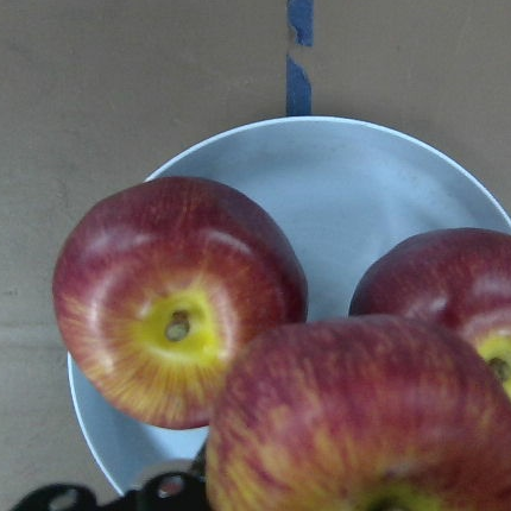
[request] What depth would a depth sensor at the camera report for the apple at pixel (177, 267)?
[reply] ~15.2 cm
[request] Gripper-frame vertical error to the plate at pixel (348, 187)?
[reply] 6.7 cm up
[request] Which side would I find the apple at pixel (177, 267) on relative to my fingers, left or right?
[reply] left
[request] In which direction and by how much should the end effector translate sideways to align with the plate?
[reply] 0.8 cm right
